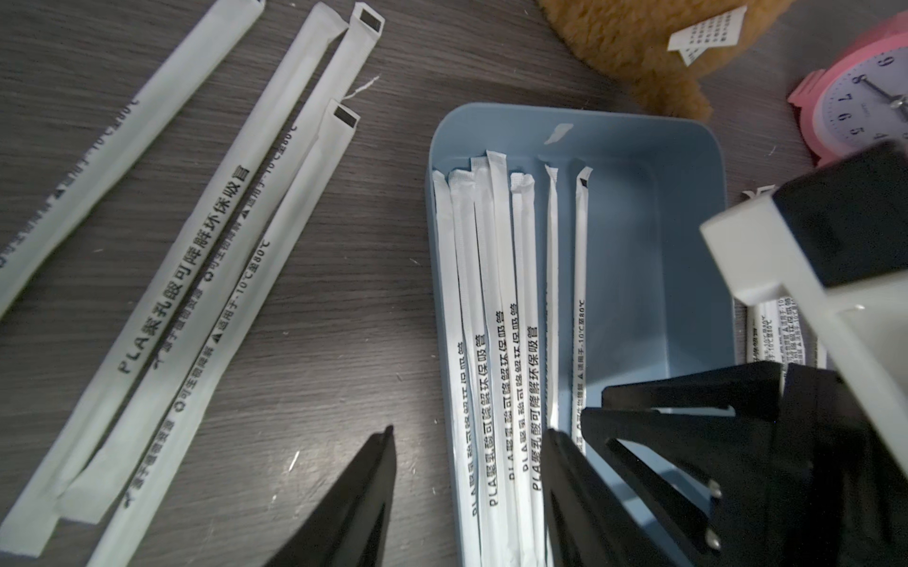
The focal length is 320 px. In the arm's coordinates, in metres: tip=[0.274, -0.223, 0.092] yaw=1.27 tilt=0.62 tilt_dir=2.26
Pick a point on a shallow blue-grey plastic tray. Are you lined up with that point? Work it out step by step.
Shallow blue-grey plastic tray: at (660, 315)
Where the gripper would land if lowered vertically: (408, 381)
Error right in the image ~ 0.175 m
Error up in the image ~ 0.027 m
Image right, in the arm's axes = (cos(yaw), sin(yaw)) = (cos(1.27), sin(1.27)) = (0.296, 0.955)
Image up, in the arm's axes = (-sin(yaw), cos(yaw)) = (-0.955, 0.296)
Move = error right * image right + error up * image up = 0.175 * (0.296, 0.955) + 0.027 * (-0.955, 0.296) = (0.026, 0.175) m
Goal = tip + move = (0.274, -0.223) + (0.026, 0.175) = (0.300, -0.048) m
Distance to move = sqrt(0.026**2 + 0.175**2) = 0.177 m
Lined up (within 0.02 m)? 0.177 >= 0.02, so no
